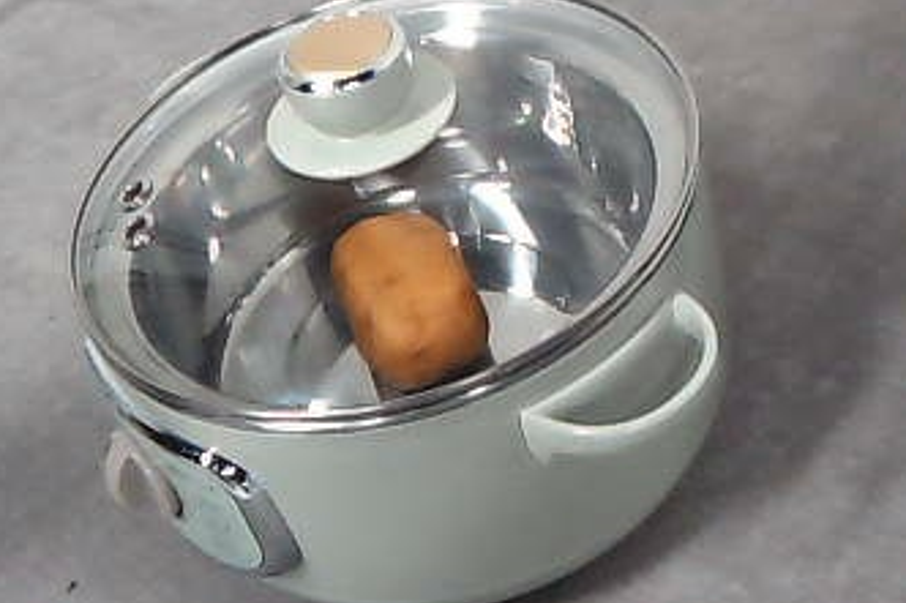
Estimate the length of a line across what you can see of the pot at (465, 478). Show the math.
True size ≈ 23.1 cm
Edges: (83, 351), (717, 255)
Size in pixels = √((717 − 83)² + (351 − 255)²) = 641 px
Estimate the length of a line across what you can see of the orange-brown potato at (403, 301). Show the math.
True size ≈ 5.2 cm
Edges: (348, 321), (471, 277)
Size in pixels = √((471 − 348)² + (321 − 277)²) = 131 px
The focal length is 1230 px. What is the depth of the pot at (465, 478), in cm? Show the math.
Distance = focal length × true size ÷ size in pixels = 1230 × 23.1 ÷ 641 = 44.3 cm
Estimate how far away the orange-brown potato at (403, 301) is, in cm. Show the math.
Distance = focal length × true size ÷ size in pixels = 1230 × 5.2 ÷ 131 = 48.8 cm
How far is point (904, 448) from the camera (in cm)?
50.2
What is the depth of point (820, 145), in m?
0.627
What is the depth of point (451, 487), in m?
0.410
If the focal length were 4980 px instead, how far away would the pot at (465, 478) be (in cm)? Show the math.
Distance = focal length × true size ÷ size in pixels = 4980 × 23.1 ÷ 641 = 179.5 cm
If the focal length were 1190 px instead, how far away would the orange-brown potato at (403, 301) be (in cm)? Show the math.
Distance = focal length × true size ÷ size in pixels = 1190 × 5.2 ÷ 131 = 47.2 cm
